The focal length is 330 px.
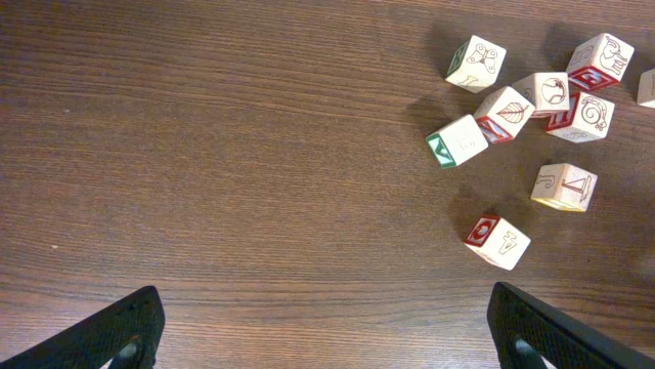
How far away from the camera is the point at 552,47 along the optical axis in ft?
0.974

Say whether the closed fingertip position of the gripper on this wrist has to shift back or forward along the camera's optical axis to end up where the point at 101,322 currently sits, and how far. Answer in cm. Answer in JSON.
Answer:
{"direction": "back", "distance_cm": 2.4}

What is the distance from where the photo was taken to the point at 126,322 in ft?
0.256

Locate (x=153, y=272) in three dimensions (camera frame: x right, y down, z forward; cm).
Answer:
(-14.0, 6.9, 26.3)

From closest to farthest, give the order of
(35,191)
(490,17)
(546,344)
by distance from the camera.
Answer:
1. (546,344)
2. (35,191)
3. (490,17)

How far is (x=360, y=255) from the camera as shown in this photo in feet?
0.909

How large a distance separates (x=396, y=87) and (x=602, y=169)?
202 mm

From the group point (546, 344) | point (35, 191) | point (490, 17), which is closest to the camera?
point (546, 344)

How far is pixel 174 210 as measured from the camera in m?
0.266

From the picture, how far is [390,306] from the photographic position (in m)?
0.278

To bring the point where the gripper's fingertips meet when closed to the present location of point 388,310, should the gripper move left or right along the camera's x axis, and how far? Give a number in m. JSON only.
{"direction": "right", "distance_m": 0.051}

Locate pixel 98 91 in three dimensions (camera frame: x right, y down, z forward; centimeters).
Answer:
(-18.5, -7.5, 26.4)

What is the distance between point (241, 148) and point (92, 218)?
0.423 feet

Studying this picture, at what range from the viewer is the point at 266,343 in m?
0.268

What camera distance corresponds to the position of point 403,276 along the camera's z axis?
0.916 ft

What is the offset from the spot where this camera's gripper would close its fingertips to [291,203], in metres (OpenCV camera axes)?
(-0.030, -0.019, 0.178)

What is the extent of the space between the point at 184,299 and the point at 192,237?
50 millimetres

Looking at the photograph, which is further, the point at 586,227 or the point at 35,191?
the point at 586,227

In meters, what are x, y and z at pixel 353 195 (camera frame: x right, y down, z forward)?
(0.021, 0.008, 0.278)

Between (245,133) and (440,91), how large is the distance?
17.1 centimetres

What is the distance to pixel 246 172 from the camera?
27.2 centimetres

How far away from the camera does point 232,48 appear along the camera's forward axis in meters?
0.274

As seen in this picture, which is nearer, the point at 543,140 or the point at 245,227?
the point at 245,227

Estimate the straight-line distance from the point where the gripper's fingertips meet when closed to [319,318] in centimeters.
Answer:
19.3

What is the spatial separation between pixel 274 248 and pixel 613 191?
30.6 cm

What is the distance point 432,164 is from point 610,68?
0.526ft

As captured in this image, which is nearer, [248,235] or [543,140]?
[248,235]
